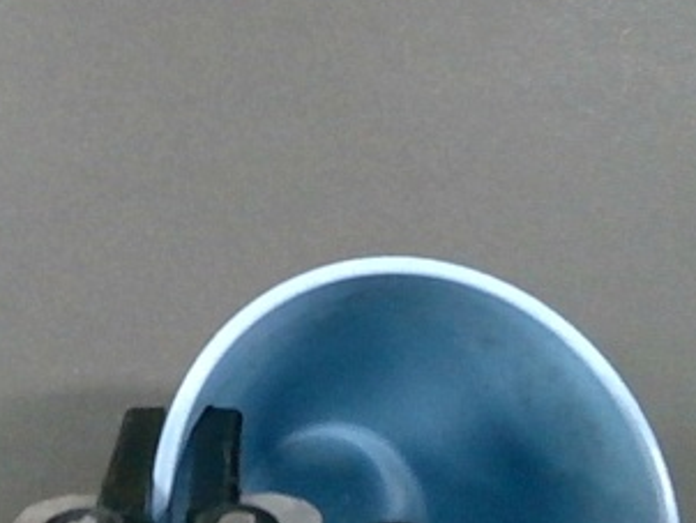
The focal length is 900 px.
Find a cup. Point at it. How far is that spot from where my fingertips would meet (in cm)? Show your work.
Where the fingertips would meet: at (183, 501), depth ≈ 16.4 cm
Cup: at (409, 390), depth ≈ 19.2 cm
Forward = object depth - fingertip depth = 19.2 - 16.4 = 2.8 cm
Right of the fingertips ≈ 4.7 cm
Down from the fingertips ≈ -1.4 cm
Distance = sqrt(forward^2 + right^2 + down^2) = sqrt(2.8^2 + 4.7^2 + (-1.4)^2) = 5.6 cm
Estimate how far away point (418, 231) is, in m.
0.250
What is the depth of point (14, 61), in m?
0.243
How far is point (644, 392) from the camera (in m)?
0.251
